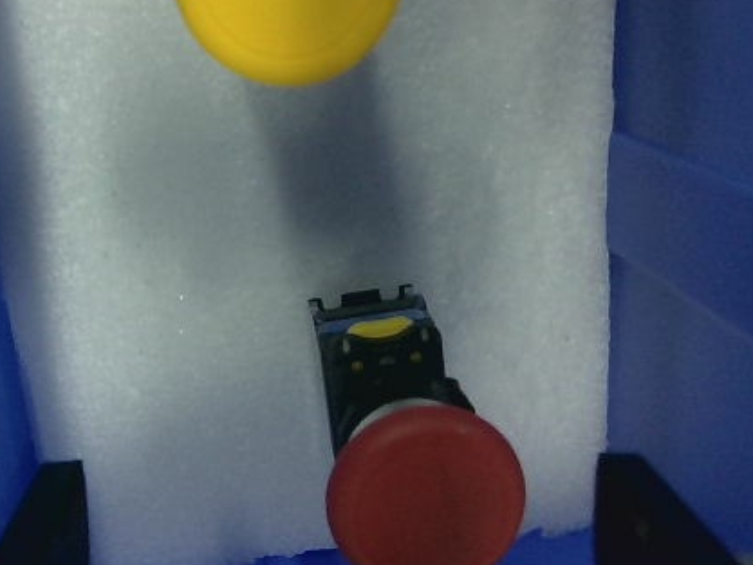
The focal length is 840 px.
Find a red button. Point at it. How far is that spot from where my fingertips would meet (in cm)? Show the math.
Where the fingertips would meet: pixel (333, 478), depth ~ 16.0 cm
Red button: pixel (427, 486), depth ~ 15.7 cm
Forward = object depth - fingertip depth = 15.7 - 16.0 = -0.3 cm
Right of the fingertips ~ 1.7 cm
Down from the fingertips ~ 0.0 cm
Distance = sqrt(forward**2 + right**2 + down**2) = sqrt((-0.3)**2 + 1.7**2 + 0.0**2) = 1.7 cm
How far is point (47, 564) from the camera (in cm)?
12.2
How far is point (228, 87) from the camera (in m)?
0.217
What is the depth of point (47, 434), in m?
0.235
